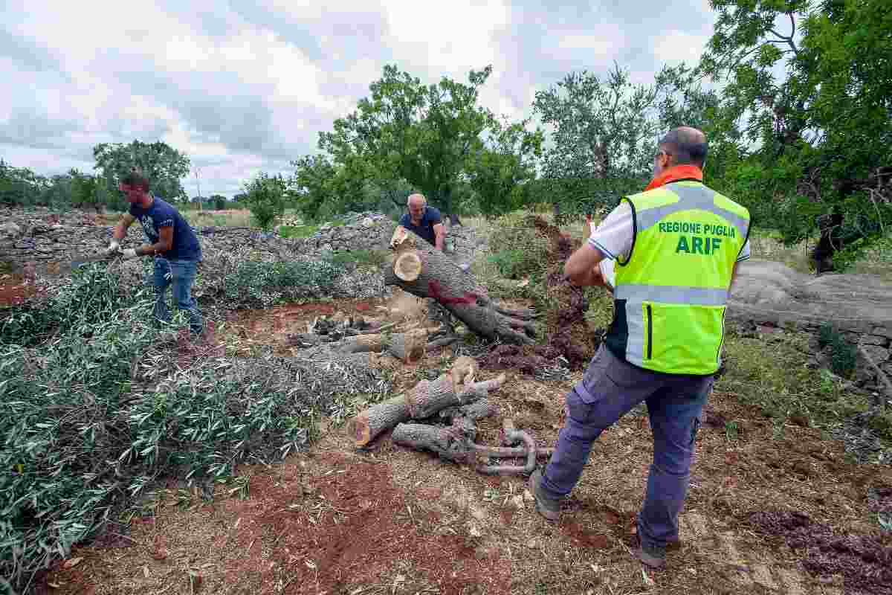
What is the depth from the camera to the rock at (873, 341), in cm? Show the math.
Edges: (859, 339), (891, 343)
Real size across the view ≈ 34.0 cm
Size in the image = √((891 - 859)² + (343 - 339)²) = 32 px
Focal length ≈ 390 px
Depth = focal length × real size / size in the image = 390 × 34.0 / 32 = 414.4 cm
